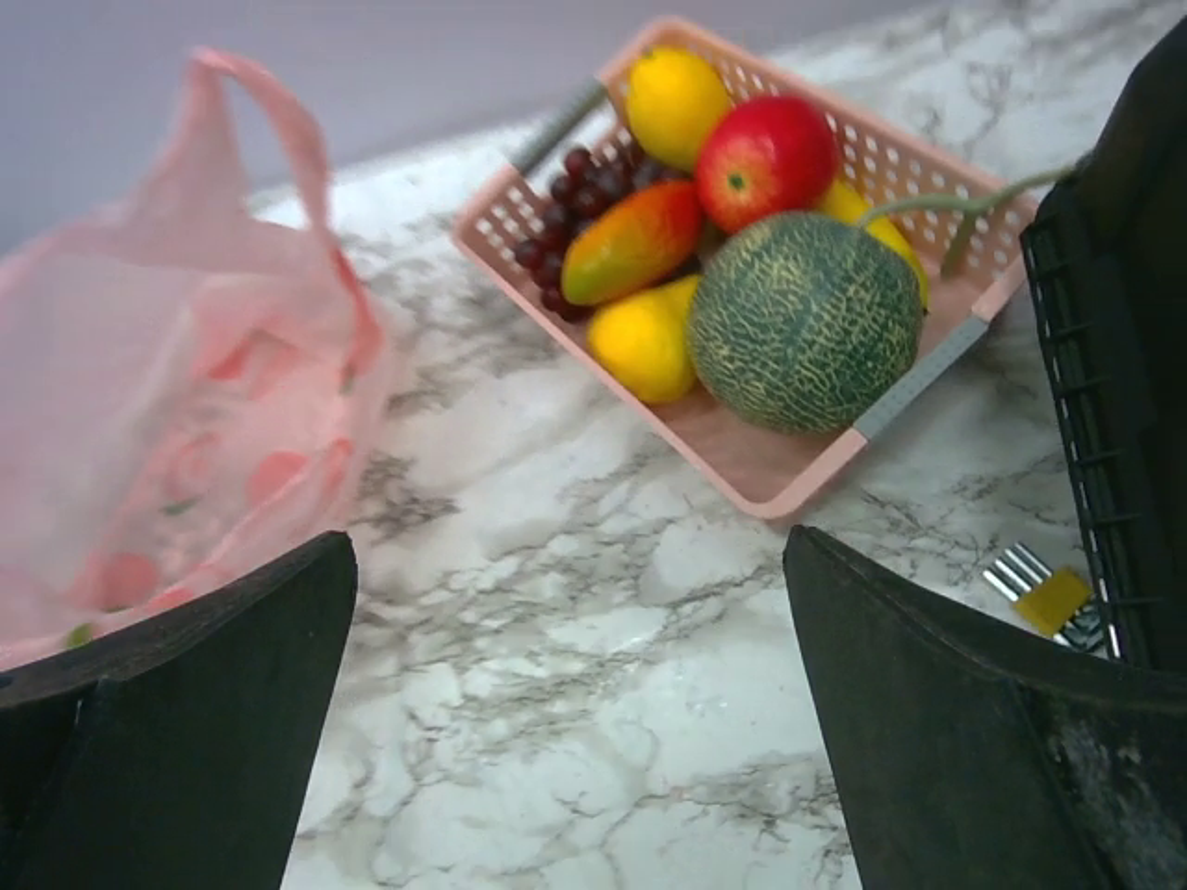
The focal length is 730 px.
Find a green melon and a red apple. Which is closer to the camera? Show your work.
Green melon: at (805, 319), depth ≈ 33.4 cm
Red apple: at (768, 162), depth ≈ 38.7 cm
Compare the depths: 33.4 < 38.7
Answer: green melon
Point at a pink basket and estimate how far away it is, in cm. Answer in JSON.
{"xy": [768, 471], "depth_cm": 43.4}
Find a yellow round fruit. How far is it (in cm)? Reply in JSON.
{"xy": [677, 97], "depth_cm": 45.6}
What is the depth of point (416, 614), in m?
0.49
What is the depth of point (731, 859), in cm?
37.5
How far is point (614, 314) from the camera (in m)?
0.42
